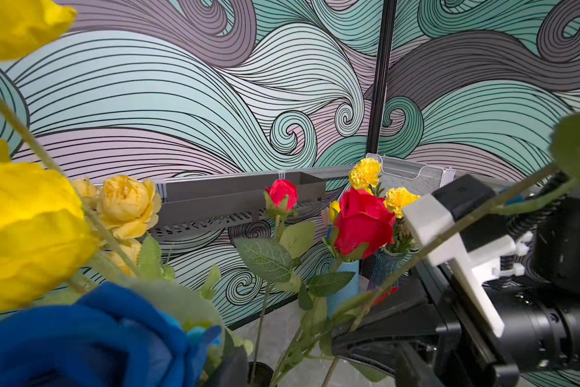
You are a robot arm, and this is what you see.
> Give me the depth of the leaf at 265,257. Use metres. No need to be exact. Just the number.
0.22
> how far is the leaf at 265,257 off the gripper centerline, left or right (metres)? No need to be exact.
0.05 left
